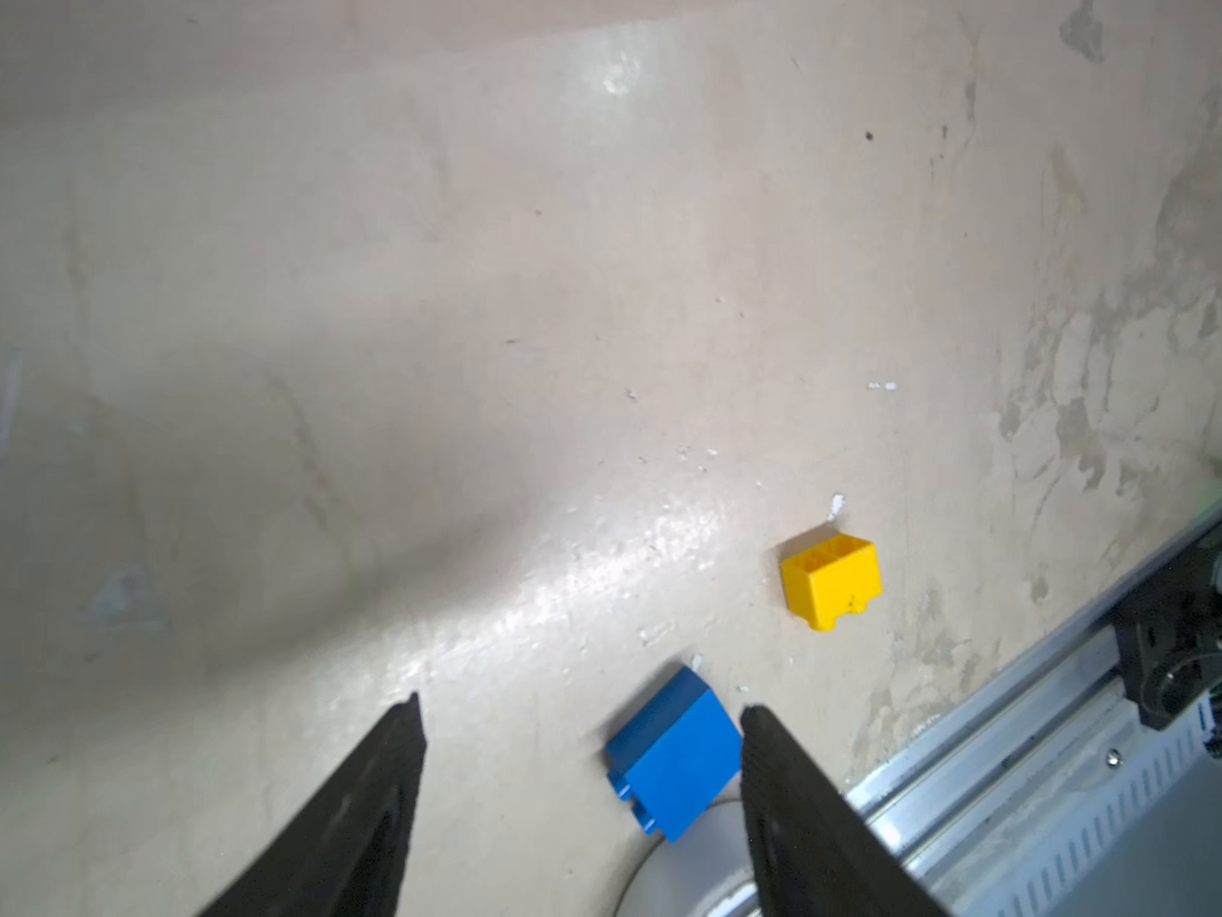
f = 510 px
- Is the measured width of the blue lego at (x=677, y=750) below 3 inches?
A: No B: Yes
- B: Yes
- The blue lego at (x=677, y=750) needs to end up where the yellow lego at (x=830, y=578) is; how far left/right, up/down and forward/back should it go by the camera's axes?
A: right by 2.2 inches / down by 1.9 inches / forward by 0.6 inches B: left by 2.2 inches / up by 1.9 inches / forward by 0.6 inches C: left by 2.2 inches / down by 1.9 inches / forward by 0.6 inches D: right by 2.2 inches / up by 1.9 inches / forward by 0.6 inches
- D: right by 2.2 inches / up by 1.9 inches / forward by 0.6 inches
